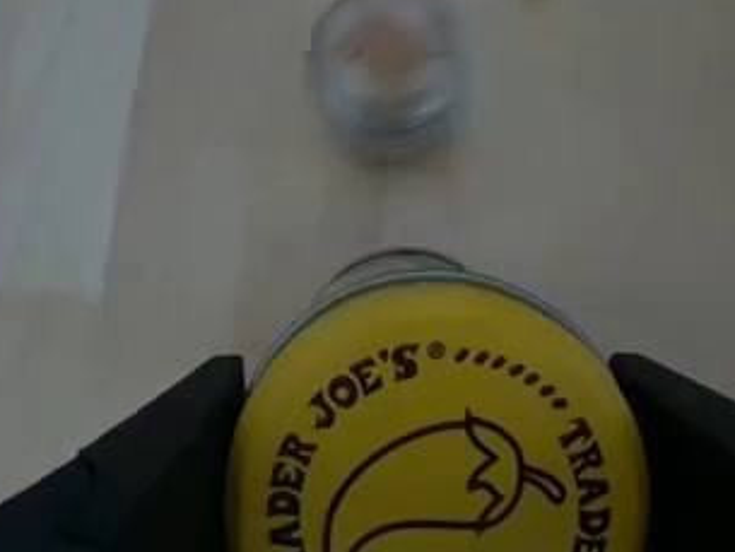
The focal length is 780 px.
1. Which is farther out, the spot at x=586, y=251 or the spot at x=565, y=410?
spot at x=586, y=251
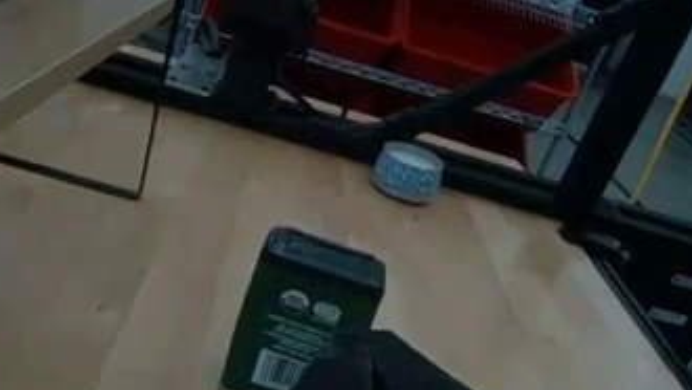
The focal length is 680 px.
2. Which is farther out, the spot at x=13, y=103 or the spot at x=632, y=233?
spot at x=632, y=233
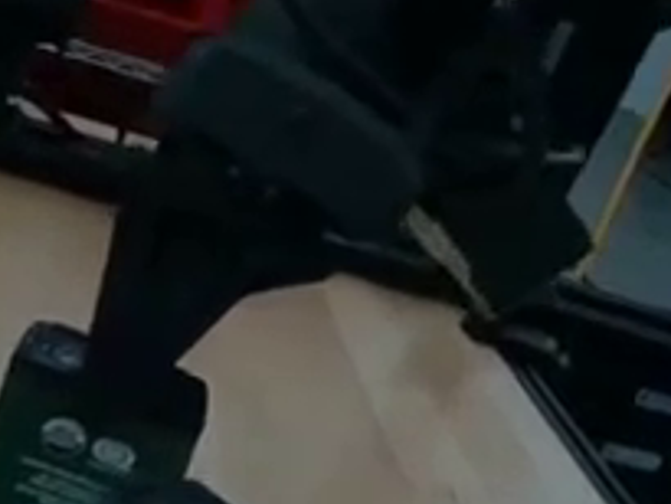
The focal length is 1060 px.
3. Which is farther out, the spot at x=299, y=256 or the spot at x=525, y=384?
spot at x=525, y=384
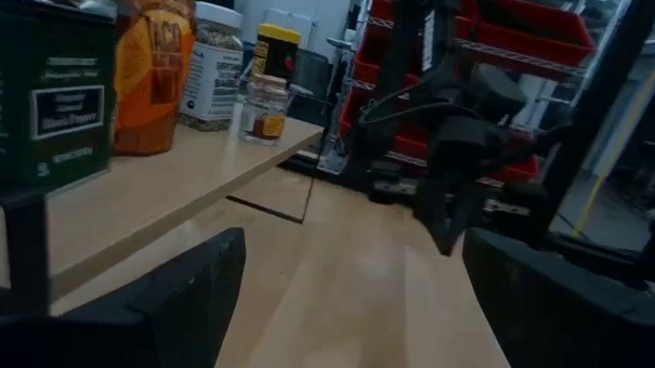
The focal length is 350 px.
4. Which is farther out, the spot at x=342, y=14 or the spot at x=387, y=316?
spot at x=342, y=14
